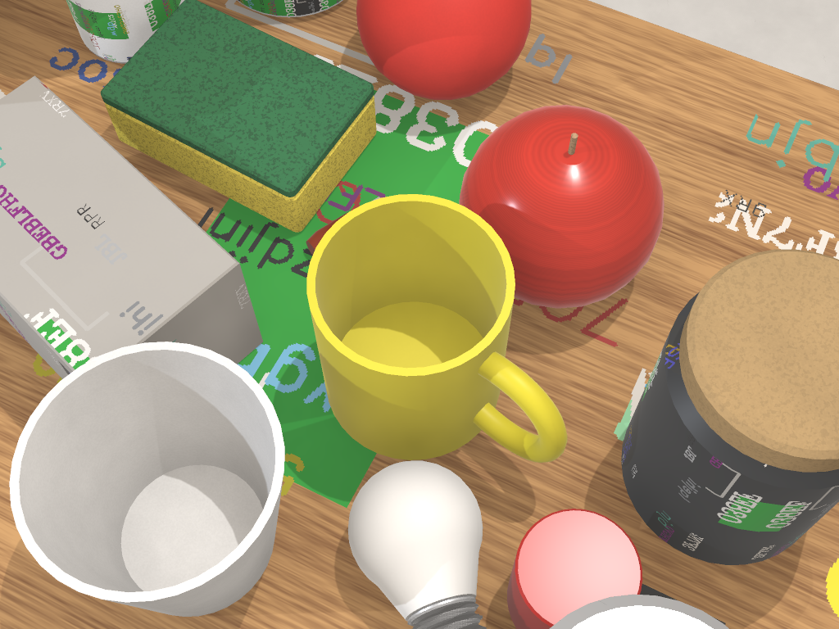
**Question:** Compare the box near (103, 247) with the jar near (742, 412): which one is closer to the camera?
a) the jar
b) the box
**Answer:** a

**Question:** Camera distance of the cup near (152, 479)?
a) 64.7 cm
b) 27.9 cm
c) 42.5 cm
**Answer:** c

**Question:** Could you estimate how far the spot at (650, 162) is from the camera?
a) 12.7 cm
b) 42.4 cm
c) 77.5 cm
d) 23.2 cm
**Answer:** b

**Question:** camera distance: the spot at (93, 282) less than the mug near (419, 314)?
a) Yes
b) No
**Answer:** a

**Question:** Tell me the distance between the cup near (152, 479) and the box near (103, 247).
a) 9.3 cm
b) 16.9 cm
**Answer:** a

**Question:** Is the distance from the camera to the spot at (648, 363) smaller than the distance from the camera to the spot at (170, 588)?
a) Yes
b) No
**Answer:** b

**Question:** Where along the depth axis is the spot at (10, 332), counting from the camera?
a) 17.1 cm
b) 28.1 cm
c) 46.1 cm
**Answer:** c

